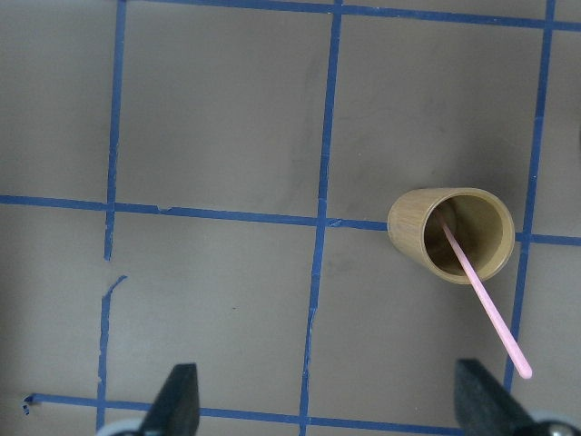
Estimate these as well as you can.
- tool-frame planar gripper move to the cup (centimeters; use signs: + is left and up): (-17, 3)
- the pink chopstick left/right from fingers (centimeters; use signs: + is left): -14
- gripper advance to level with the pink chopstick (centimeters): 12
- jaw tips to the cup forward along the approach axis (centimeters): 26
